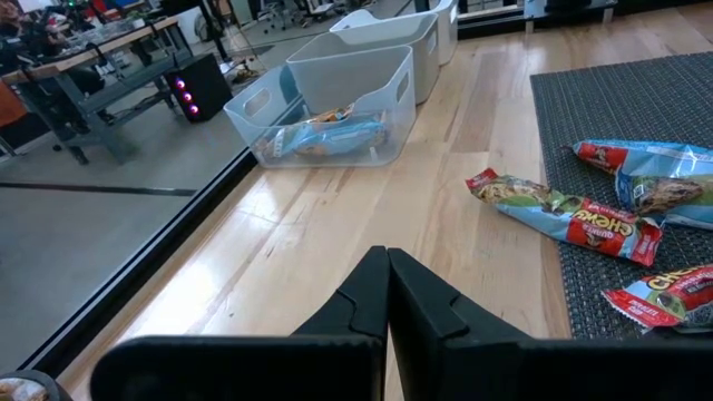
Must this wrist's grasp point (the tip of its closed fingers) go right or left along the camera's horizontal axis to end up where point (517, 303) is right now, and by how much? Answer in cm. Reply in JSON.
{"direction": "right", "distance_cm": 8.4}

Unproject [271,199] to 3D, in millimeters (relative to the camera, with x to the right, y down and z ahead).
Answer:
(-92, -4, 375)

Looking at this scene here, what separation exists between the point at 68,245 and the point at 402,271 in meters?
2.697

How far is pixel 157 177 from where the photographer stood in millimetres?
2539

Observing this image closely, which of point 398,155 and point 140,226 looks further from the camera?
point 140,226

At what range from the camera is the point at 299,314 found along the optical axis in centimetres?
25.1

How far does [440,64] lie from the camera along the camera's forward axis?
0.529 meters

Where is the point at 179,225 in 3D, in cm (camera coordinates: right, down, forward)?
(-18.4, 2.2, 36.8)

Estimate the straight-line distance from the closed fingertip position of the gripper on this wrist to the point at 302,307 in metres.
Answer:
0.163

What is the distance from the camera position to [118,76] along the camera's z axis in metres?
2.863

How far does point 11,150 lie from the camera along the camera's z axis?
350.0 centimetres

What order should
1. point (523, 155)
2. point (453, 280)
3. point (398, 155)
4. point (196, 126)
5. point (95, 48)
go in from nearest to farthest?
point (453, 280)
point (523, 155)
point (398, 155)
point (95, 48)
point (196, 126)

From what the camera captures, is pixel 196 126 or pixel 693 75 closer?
pixel 693 75

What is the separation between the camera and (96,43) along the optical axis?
2301 millimetres

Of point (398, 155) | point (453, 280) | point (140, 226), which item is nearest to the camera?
point (453, 280)

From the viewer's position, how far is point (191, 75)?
2913 mm

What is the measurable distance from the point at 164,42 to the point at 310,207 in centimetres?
348.0

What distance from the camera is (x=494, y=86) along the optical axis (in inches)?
17.57

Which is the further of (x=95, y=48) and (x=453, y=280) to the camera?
(x=95, y=48)

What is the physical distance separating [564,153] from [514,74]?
0.626ft

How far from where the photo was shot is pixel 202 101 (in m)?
3.035

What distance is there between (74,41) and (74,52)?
27.1 centimetres

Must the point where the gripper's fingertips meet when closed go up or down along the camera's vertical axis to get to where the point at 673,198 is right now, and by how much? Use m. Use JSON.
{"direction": "up", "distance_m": 0.022}

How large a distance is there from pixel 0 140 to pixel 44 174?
1.919 ft

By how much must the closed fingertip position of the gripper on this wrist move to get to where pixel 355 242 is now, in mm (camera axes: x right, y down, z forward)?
(-13, 12, 183)

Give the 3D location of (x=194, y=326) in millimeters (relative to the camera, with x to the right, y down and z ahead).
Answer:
(-123, 92, 267)

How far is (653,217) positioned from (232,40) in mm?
4044
